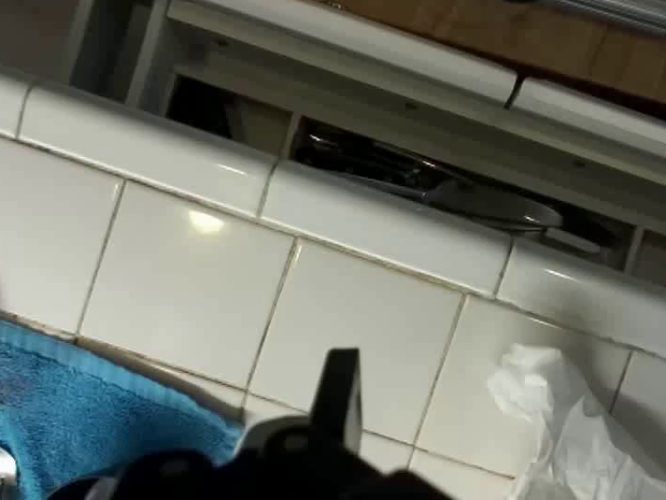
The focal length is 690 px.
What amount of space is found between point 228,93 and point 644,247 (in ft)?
1.26

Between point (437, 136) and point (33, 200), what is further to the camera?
point (437, 136)

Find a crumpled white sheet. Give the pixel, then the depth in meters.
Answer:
[581,452], 0.396 meters

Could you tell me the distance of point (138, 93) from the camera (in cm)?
57.0

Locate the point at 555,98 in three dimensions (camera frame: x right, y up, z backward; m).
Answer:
(0.164, 0.112, -0.496)

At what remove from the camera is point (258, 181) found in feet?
1.44

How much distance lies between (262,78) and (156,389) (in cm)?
28.1

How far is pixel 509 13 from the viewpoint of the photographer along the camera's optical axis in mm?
568

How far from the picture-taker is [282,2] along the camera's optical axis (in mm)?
524

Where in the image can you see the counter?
[368, 344]

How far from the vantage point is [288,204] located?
43.8cm

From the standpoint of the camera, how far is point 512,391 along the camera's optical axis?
0.40 meters

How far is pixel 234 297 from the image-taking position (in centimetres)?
44.1

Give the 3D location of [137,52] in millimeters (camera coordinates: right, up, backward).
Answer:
(-166, 169, -629)

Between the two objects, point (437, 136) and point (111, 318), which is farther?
point (437, 136)

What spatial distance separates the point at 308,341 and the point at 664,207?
13.19 inches

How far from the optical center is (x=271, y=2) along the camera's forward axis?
0.53 meters

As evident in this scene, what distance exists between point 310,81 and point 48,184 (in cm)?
22.9
